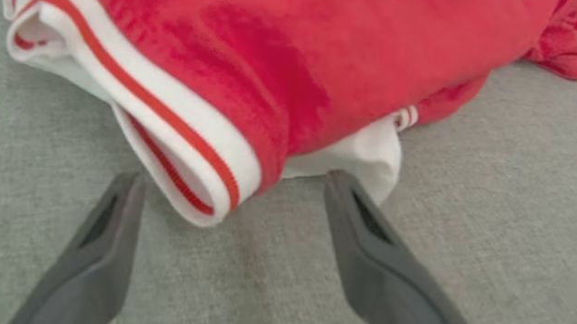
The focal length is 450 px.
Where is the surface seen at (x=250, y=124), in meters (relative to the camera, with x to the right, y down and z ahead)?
(-0.009, -0.009, 0.109)

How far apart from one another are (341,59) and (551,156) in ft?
0.502

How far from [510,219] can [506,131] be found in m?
0.057

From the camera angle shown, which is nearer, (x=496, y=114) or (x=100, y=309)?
(x=100, y=309)

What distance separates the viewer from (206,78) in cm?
10.8

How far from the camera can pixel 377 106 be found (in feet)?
0.426

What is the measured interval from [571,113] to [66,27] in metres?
0.268

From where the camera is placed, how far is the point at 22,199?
115 mm

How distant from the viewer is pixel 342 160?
143 mm

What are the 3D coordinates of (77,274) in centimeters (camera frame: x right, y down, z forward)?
(-3.5, 1.9, 7.3)

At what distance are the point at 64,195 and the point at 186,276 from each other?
41mm

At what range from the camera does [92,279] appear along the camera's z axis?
7.4cm

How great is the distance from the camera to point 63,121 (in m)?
0.136

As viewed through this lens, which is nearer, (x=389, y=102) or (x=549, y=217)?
(x=389, y=102)

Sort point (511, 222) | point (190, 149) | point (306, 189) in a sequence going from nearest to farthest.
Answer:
1. point (190, 149)
2. point (306, 189)
3. point (511, 222)

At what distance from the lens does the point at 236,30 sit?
0.363ft

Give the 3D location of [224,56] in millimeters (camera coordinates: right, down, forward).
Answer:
(-16, -26, 108)

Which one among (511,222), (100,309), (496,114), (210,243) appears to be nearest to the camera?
(100,309)

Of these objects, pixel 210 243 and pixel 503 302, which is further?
pixel 503 302

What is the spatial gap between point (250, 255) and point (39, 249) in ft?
0.185

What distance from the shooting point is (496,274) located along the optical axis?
16.6 cm

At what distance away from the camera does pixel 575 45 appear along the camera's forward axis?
0.290m

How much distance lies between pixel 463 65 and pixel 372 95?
2.38 inches
